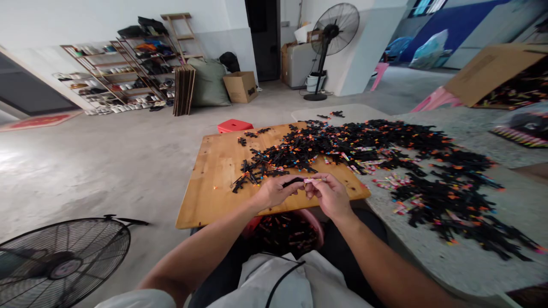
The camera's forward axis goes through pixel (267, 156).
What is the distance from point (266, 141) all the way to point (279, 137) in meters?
0.080

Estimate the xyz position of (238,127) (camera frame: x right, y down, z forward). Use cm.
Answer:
(-25.9, -34.2, 121.5)

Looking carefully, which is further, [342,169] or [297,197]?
[342,169]

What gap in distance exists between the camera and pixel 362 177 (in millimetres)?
551

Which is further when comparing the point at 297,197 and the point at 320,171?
the point at 320,171

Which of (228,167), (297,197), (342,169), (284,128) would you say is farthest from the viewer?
(284,128)

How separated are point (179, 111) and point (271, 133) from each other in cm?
243.5

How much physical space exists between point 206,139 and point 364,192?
0.883 m

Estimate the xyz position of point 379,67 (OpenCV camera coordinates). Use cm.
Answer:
(185.6, -194.5, 224.1)

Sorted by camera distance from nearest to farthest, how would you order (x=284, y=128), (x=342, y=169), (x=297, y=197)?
(x=297, y=197), (x=342, y=169), (x=284, y=128)

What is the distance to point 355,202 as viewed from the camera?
47.4 cm

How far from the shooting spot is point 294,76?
2.956 meters

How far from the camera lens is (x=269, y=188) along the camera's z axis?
31.9cm

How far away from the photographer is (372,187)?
0.511 m

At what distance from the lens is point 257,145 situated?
2.470 ft

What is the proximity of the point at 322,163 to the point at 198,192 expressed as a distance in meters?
0.555

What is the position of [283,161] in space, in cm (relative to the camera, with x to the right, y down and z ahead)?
(7.0, 3.3, 60.3)

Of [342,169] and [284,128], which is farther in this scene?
[284,128]

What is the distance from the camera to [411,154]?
0.647m

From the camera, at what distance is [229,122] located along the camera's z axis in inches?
52.63

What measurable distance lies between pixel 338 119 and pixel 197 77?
277.9cm

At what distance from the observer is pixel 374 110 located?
1083 mm

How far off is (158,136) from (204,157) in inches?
68.76
